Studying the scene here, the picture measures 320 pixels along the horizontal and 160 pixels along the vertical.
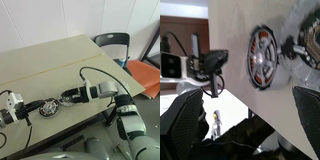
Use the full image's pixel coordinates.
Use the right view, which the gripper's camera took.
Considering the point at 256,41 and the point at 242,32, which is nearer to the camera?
the point at 256,41

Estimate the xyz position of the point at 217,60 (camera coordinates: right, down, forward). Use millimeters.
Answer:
(-34, -29, 200)

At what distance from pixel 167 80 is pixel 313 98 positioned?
0.690ft

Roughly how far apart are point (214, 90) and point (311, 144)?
191mm

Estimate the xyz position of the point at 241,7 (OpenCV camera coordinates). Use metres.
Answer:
(0.003, -0.147, 0.266)

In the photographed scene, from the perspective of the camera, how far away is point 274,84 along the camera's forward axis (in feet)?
0.55

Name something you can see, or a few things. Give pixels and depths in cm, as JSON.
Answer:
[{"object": "rotor", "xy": [262, 57], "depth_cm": 18.2}]

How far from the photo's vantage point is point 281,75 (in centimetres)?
16.4

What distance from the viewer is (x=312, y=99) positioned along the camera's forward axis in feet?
0.26

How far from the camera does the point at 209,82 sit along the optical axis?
258 millimetres

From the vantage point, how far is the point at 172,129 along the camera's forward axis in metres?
0.06

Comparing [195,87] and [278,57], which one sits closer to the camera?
[278,57]

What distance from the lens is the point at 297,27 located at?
13.0 centimetres

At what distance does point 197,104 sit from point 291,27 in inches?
4.57

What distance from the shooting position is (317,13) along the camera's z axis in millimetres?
118

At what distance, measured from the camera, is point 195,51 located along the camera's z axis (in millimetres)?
236

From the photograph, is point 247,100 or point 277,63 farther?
point 247,100

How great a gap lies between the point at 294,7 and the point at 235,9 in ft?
0.62
